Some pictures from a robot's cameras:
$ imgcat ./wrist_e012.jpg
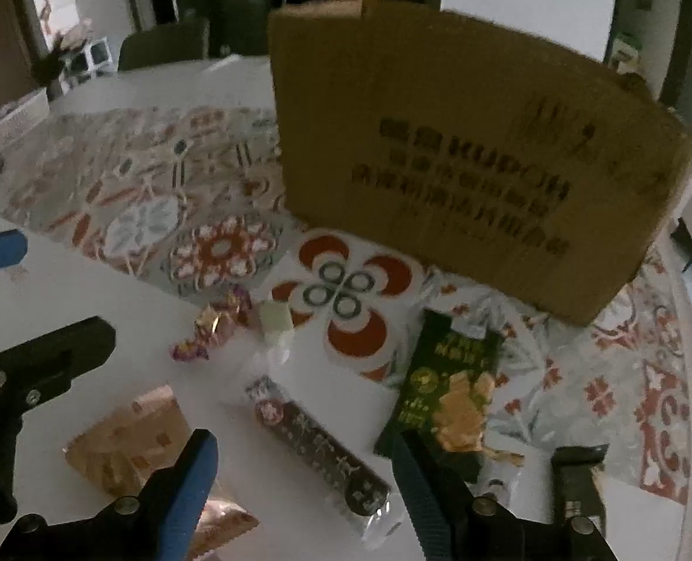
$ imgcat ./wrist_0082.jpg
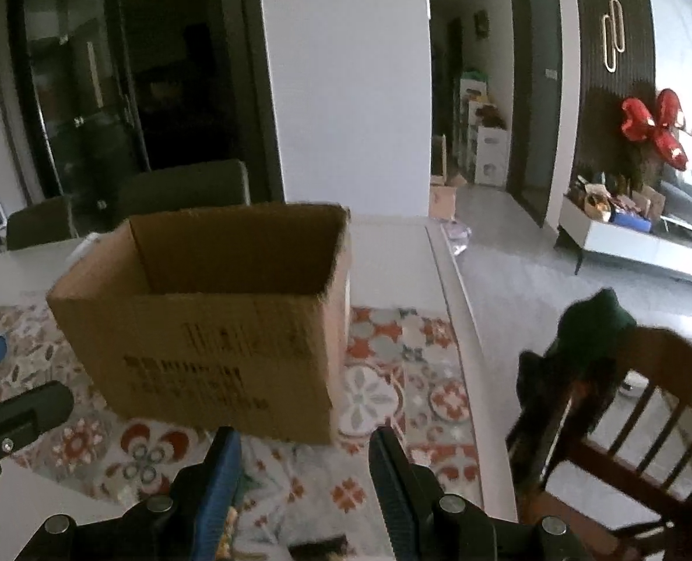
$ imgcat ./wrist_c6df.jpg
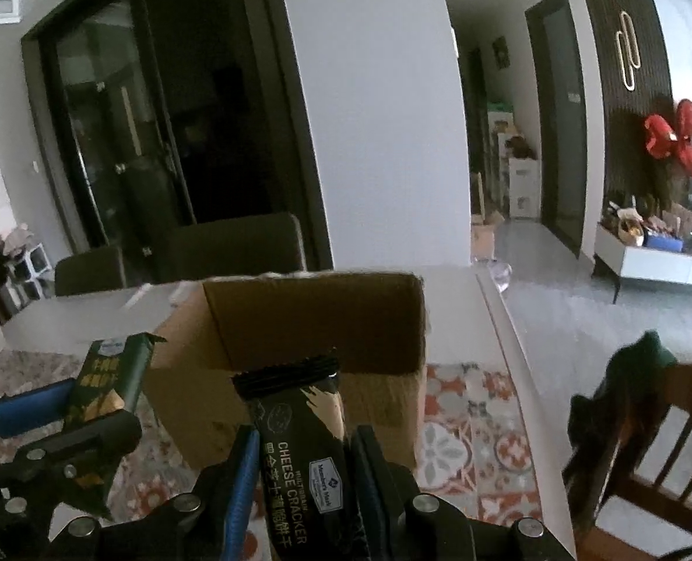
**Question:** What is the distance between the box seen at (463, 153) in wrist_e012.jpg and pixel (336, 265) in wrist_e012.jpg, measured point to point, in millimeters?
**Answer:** ~108 mm

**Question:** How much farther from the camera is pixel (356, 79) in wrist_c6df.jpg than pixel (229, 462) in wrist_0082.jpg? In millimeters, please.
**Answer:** 1122 mm

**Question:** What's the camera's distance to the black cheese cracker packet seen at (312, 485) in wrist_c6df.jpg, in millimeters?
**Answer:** ~97 mm

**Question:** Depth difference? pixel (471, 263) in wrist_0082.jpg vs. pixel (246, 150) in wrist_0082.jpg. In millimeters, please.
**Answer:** ~518 mm

